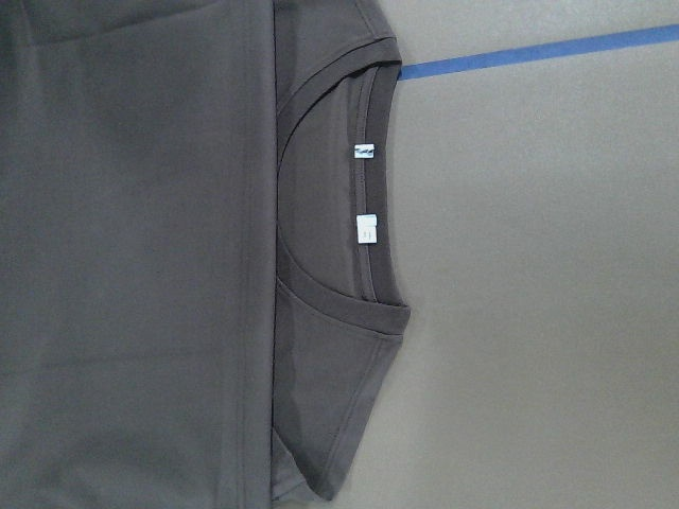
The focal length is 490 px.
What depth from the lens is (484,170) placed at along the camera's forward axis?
311 mm

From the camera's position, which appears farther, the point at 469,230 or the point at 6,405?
the point at 6,405

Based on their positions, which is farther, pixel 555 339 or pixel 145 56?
pixel 145 56

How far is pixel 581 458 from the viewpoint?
27.6 cm

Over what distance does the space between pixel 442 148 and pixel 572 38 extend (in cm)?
10.3

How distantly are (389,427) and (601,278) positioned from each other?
155 mm

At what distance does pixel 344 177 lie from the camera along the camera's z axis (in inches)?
13.13

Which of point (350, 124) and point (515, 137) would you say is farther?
point (350, 124)

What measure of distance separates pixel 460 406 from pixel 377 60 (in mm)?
232

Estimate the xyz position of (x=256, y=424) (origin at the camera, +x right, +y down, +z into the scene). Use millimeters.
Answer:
(-57, 115, 329)

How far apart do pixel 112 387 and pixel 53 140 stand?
213mm

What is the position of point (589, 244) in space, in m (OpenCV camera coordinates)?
(0.146, -0.005, 0.288)

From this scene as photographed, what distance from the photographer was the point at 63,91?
415 mm

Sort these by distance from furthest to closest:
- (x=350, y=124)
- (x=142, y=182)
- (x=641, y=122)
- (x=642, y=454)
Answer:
(x=142, y=182) → (x=350, y=124) → (x=641, y=122) → (x=642, y=454)

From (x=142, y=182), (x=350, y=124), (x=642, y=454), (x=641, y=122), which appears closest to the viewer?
(x=642, y=454)

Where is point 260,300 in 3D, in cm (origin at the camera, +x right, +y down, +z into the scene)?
(-5.5, 3.3, 33.8)

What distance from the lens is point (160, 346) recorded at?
0.358 m

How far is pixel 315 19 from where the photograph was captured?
0.353 metres

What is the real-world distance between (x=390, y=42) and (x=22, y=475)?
1.394 feet

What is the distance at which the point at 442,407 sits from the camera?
300mm

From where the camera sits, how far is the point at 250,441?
1.079 ft

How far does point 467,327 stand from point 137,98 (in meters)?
0.308

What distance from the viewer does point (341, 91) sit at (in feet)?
1.120
